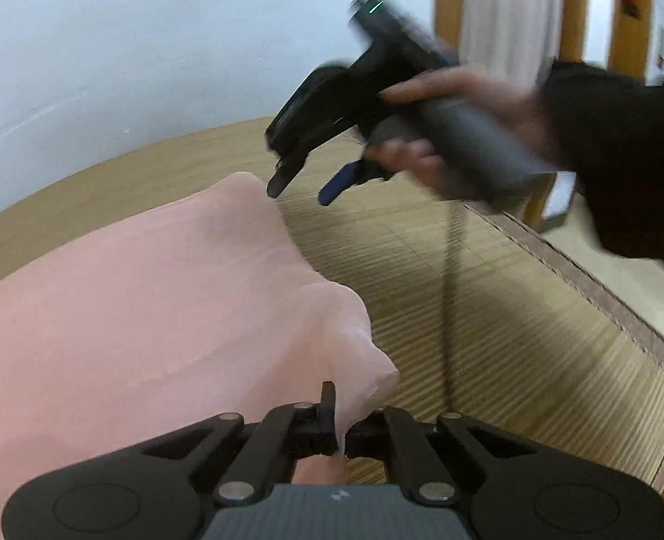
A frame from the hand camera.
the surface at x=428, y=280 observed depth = 25.5 cm.
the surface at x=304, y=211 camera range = 32.3 cm.
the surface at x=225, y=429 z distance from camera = 7.9 cm.
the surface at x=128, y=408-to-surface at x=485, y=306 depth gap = 6.9 cm.
